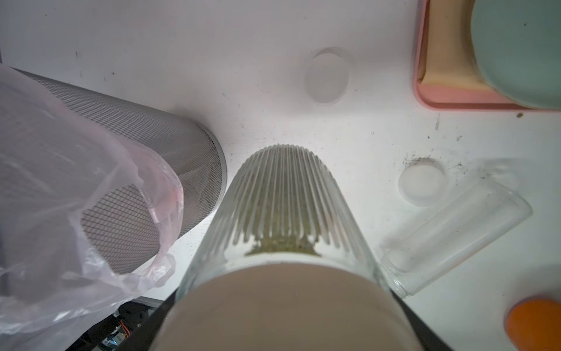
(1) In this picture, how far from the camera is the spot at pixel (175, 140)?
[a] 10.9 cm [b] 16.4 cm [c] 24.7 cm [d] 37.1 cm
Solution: [c]
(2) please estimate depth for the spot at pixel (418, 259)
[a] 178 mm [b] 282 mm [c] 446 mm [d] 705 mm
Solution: [b]
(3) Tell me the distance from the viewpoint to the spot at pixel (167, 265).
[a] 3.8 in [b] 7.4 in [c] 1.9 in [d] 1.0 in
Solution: [b]
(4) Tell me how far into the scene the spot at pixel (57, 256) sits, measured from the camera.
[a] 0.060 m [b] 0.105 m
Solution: [b]
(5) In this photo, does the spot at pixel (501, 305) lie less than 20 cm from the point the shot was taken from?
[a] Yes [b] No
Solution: [b]
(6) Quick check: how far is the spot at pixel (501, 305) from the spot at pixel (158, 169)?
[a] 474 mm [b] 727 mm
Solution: [a]
